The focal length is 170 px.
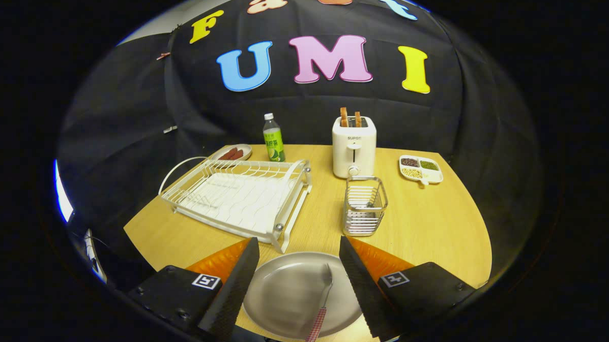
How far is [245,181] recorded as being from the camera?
528mm

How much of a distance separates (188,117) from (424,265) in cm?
117.0

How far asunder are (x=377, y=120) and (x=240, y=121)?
680 millimetres

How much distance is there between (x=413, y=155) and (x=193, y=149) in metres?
1.231

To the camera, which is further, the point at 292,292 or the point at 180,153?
the point at 180,153

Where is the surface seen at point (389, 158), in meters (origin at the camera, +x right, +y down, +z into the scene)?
(0.335, -0.057, 0.592)

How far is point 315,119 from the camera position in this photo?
72.8cm

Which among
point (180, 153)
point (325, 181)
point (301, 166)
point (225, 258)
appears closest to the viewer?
point (225, 258)

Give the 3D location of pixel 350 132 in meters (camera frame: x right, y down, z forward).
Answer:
(0.122, -0.117, 0.418)

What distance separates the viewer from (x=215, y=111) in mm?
778

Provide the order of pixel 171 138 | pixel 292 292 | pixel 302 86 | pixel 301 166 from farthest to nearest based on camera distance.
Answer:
pixel 171 138
pixel 302 86
pixel 301 166
pixel 292 292

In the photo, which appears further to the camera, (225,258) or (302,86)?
(302,86)

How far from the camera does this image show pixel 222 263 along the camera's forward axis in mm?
84

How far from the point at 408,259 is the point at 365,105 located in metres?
0.676

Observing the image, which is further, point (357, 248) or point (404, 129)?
point (404, 129)

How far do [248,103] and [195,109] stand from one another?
0.387 metres

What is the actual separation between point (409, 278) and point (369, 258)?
1.63 inches

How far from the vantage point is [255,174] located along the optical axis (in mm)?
562

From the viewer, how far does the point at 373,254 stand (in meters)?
0.100

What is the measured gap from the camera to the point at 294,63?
0.570m

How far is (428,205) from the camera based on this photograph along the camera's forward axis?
1.139 feet

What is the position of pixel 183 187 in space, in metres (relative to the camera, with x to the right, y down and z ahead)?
(-0.466, 0.070, 0.519)

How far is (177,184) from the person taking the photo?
1.391 ft
